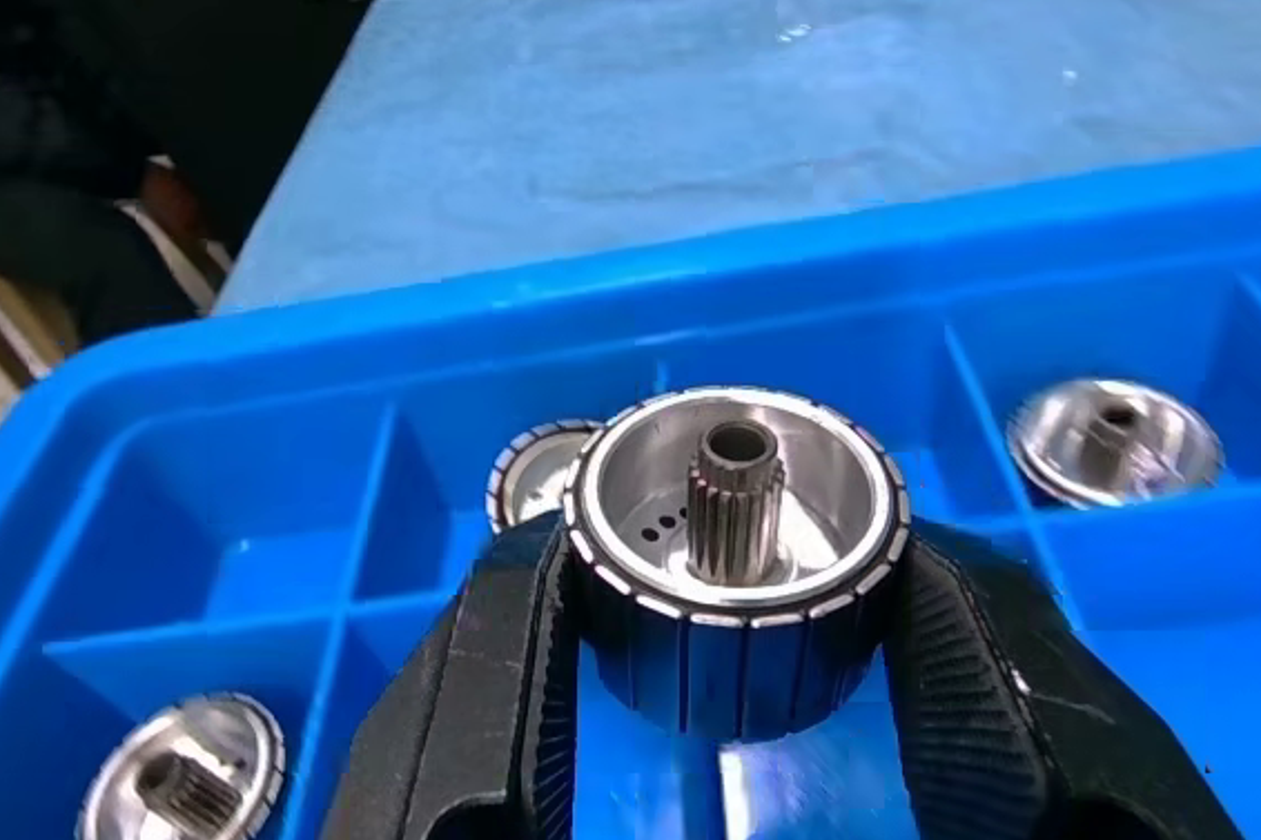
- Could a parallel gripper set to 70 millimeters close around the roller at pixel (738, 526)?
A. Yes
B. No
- A
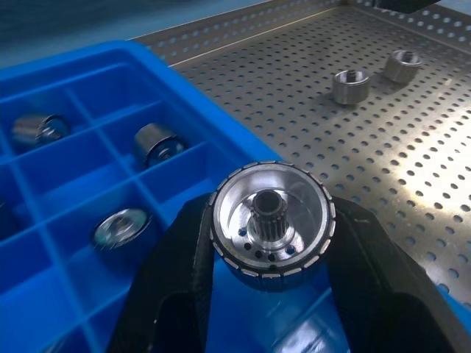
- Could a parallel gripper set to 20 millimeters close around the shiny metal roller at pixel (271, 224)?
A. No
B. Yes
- A
